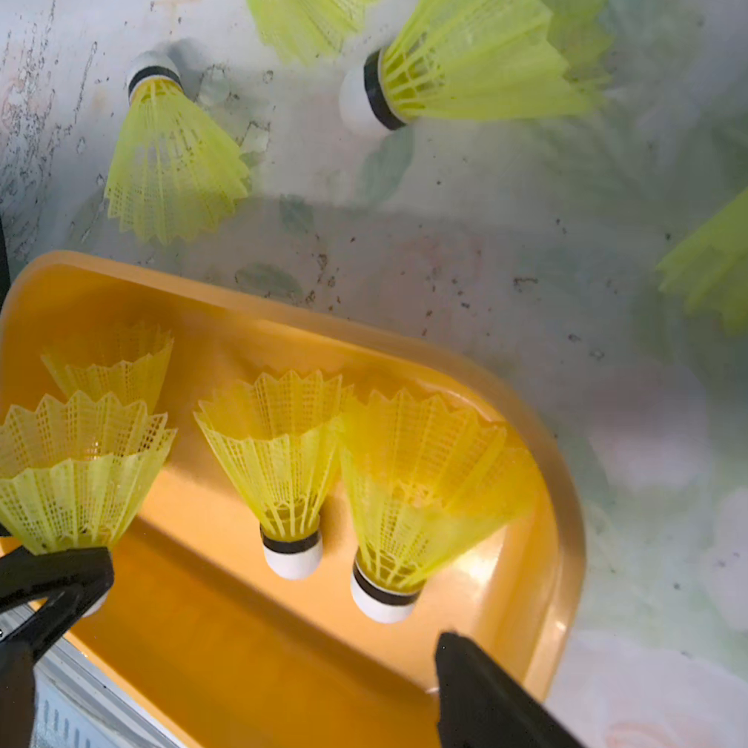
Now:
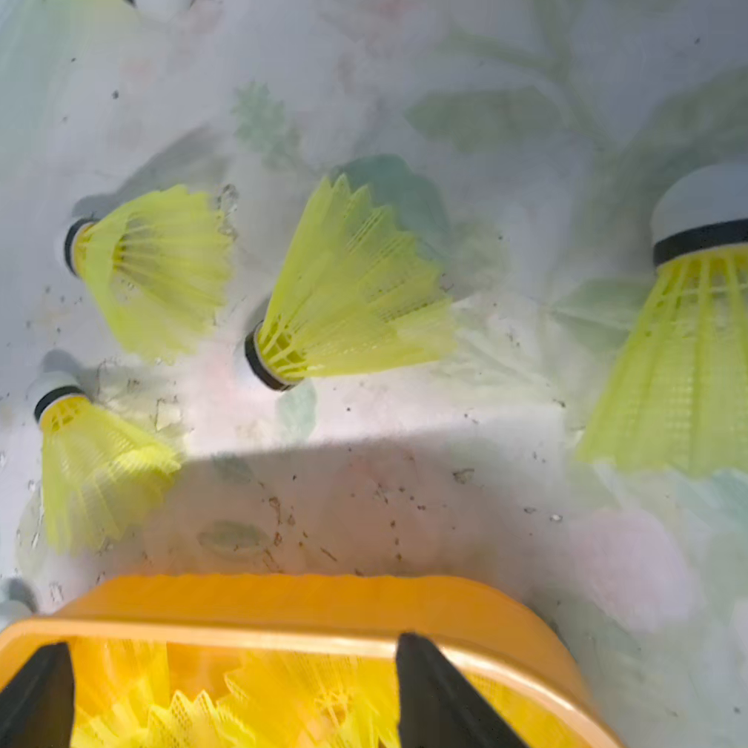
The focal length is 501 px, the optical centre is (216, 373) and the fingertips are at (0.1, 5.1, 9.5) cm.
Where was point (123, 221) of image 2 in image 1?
out of view
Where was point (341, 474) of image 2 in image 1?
[400, 248]
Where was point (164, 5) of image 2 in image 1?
out of view
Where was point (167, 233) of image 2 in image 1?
out of view
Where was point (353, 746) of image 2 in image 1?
[308, 464]
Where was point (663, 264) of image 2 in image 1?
out of view
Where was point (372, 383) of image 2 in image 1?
[476, 161]
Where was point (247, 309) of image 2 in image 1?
[380, 42]
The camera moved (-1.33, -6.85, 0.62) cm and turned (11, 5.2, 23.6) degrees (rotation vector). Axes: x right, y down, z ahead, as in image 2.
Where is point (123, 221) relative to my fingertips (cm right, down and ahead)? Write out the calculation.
Match in image 1: out of view, so can't triangulate
Estimated depth ≈ 19.9 cm
Right of the camera ≈ -3.7 cm
Down from the camera ≈ -5.6 cm
Offset = (right, down, depth) - fingertips = (-3.7, -5.6, 19.9) - (0.1, 5.1, 9.5) = (-3.8, -10.7, 10.4) cm
If I closed now, would that point be between the fingertips? no
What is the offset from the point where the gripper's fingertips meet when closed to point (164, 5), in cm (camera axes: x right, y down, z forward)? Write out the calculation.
Match in image 1: out of view, so can't triangulate
Estimated depth ≈ 20.0 cm
Right of the camera ≈ -2.1 cm
Down from the camera ≈ -13.7 cm
Offset = (right, down, depth) - fingertips = (-2.1, -13.7, 20.0) - (0.1, 5.1, 9.5) = (-2.2, -18.8, 10.5) cm
If I closed now, would that point be between the fingertips? no
